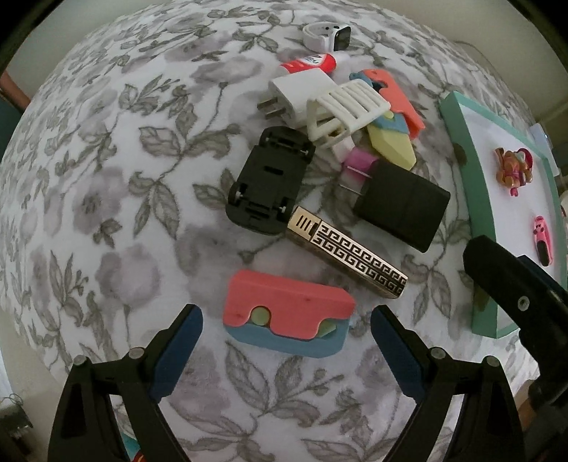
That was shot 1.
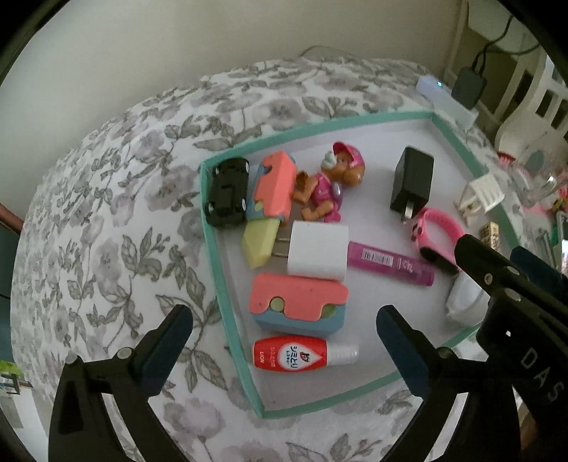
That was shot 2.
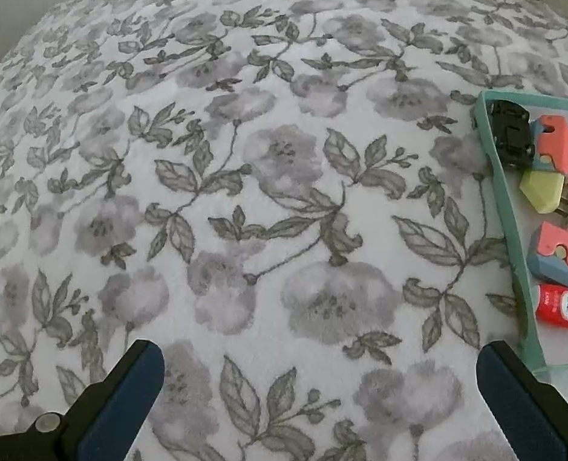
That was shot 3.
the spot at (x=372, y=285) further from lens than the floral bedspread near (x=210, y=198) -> No.
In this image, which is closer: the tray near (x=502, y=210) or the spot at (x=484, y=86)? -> The tray near (x=502, y=210).
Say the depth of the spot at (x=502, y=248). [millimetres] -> 239 mm.
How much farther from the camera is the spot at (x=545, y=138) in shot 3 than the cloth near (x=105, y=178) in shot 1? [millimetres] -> 104 mm.
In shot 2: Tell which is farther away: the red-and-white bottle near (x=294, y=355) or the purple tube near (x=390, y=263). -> The purple tube.
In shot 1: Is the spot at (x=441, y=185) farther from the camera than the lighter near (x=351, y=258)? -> Yes.
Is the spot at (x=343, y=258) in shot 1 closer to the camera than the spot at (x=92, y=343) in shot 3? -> Yes.
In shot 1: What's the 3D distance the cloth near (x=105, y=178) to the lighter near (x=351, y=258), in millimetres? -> 203 mm.
